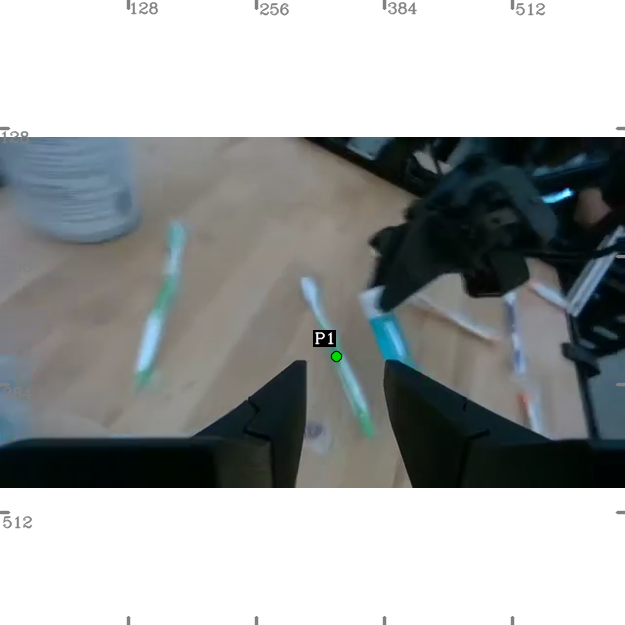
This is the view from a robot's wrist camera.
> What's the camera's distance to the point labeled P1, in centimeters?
32.6
